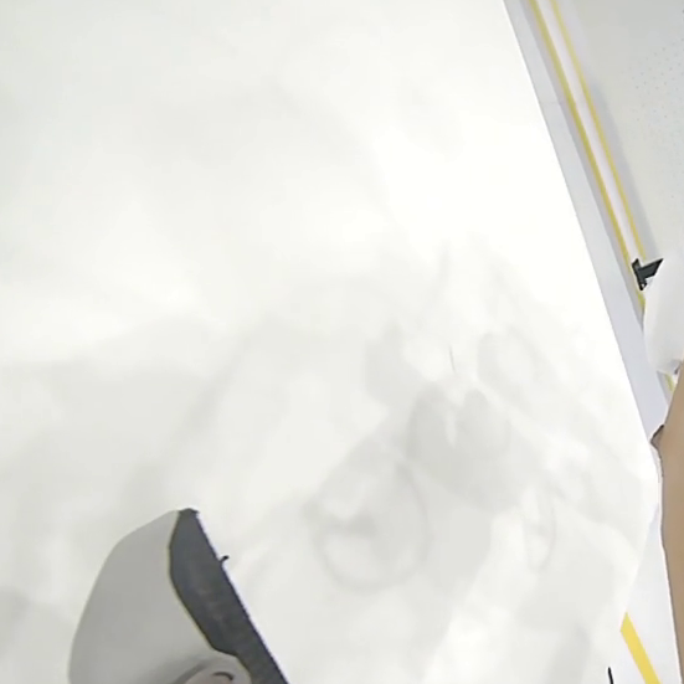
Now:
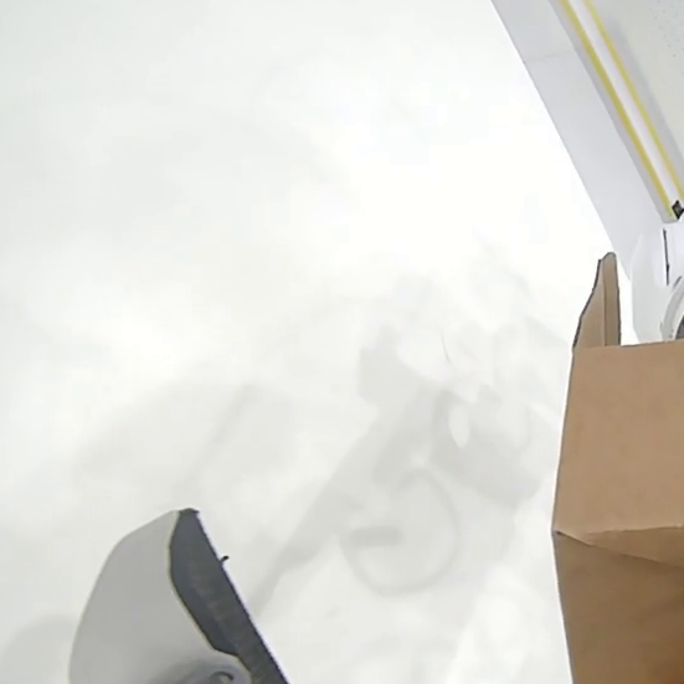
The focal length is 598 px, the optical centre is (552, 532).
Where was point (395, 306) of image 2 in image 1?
[396, 296]
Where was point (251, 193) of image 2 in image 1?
[272, 154]
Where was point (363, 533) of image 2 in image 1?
[344, 518]
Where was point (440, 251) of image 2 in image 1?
[442, 252]
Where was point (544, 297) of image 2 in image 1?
[531, 317]
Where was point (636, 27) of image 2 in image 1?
[616, 92]
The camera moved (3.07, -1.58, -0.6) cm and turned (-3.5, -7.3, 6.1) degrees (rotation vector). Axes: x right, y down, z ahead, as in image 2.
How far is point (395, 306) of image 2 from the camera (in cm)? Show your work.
Match in image 1: (396, 296)
Lens distortion: small
Without the rotation = (396, 296) rotated by (3.5, 7.3, -6.1) degrees = (446, 274)
Shift in x = 446 − 395 = 51 px
Pixels from centre = 446 − 552 = -106 px
Depth = (focal length × move right − pixels from centre × move ahead) / shift = (598 × 3.07 − (-106) × (-0.6)) / 51 = (1835.86 − 63.6) / 51 = 1772.26 / 51 = 34.8 cm
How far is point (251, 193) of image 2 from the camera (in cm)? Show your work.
Match in image 1: (272, 154)
Lens distortion: too large to triangulate
Depth by eye ≈ 27.9 cm
